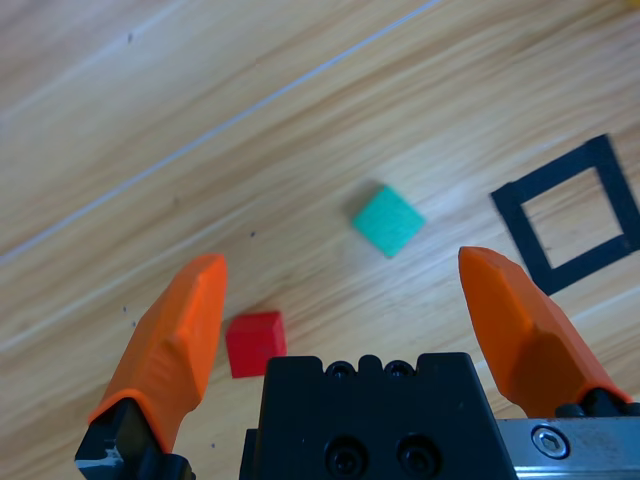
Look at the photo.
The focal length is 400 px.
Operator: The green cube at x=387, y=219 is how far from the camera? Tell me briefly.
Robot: 28.9 cm, roughly.
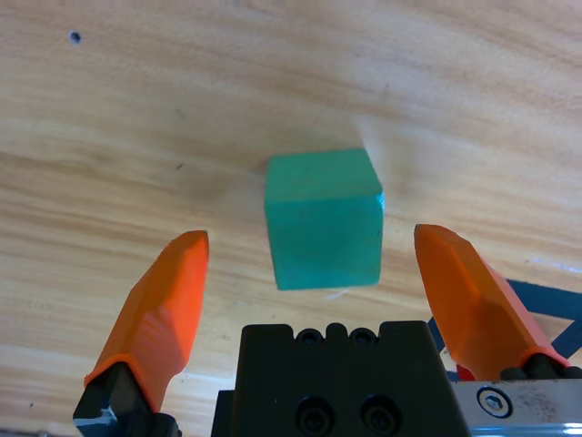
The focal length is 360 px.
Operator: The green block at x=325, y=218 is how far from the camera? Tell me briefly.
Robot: 12.1 cm, roughly.
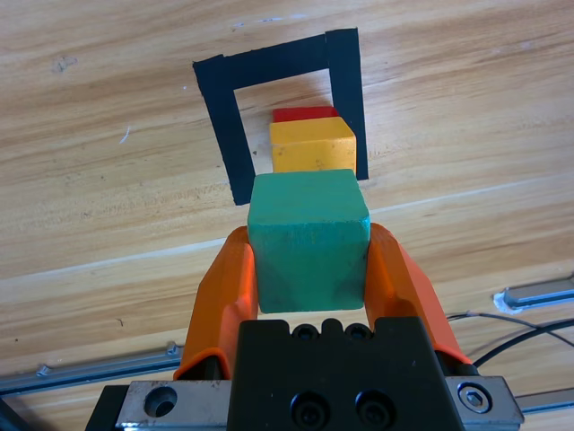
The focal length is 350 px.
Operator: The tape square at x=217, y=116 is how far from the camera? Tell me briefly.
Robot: 23.4 cm, roughly.
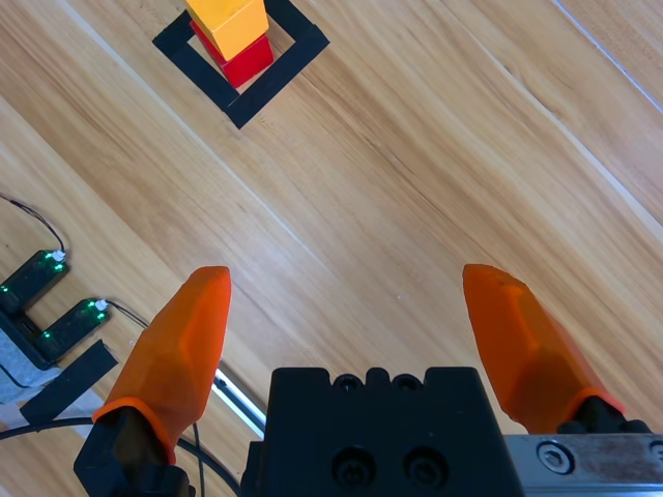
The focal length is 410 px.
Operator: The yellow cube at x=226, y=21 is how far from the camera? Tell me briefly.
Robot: 24.8 cm, roughly.
